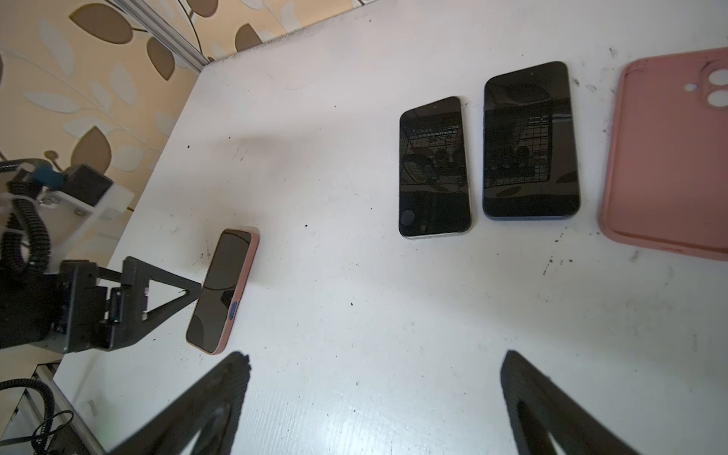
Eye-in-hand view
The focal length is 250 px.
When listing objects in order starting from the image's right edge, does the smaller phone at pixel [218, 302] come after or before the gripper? after
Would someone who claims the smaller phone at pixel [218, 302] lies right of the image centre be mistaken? yes
